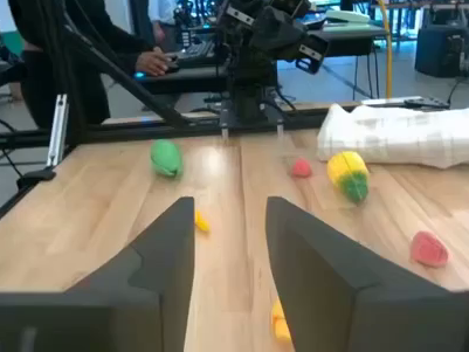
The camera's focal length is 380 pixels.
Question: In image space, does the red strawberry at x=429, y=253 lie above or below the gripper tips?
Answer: Below.

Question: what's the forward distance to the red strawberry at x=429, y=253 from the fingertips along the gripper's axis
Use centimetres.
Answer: Around 19.3 centimetres.

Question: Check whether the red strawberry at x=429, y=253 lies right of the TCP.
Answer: Yes.

